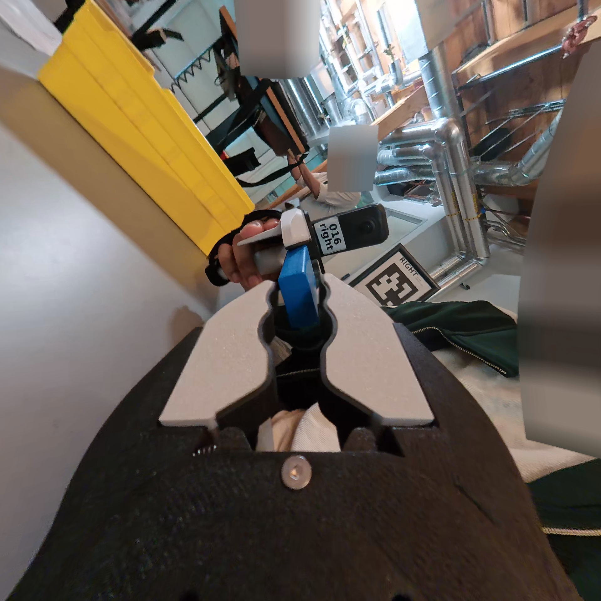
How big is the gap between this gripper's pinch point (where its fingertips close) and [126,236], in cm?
19.7

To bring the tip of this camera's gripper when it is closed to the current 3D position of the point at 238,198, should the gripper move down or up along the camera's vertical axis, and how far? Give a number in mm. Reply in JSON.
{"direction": "up", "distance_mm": 137}

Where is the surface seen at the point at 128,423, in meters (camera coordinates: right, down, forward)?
(-0.043, 0.031, 0.063)

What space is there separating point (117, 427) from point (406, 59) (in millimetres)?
3257

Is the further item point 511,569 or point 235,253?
point 235,253

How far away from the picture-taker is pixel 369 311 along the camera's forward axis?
0.332 ft

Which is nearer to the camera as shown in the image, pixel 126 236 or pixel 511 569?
pixel 511 569

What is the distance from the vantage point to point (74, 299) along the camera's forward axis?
0.496 feet

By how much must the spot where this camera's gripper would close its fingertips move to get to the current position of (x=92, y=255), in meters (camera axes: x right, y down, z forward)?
(-0.153, -0.024, 0.043)

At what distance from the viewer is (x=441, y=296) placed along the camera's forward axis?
3.097 metres

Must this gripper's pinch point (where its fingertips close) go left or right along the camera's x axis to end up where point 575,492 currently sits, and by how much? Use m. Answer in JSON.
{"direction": "right", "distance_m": 0.235}

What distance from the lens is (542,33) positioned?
5.875ft

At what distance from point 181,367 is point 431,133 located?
3.014 meters

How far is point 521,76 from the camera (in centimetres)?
233.1

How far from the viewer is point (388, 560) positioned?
40 mm

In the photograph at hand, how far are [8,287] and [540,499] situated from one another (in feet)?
1.318

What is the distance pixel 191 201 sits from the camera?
357 millimetres

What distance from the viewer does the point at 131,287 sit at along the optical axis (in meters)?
0.201

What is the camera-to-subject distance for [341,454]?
5.4cm

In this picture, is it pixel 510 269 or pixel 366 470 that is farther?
pixel 510 269

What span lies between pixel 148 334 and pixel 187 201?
0.795 ft

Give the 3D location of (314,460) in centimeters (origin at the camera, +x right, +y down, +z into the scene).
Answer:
(0.3, 3.3, 5.2)

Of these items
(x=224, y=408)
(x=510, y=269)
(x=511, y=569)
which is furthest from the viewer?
(x=510, y=269)

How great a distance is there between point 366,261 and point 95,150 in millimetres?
3612

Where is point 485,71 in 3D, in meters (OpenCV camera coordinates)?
(1.631, -2.018, 2.226)

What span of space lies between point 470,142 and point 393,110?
0.954 metres

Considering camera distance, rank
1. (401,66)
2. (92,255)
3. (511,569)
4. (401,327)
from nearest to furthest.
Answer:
(511,569), (401,327), (92,255), (401,66)
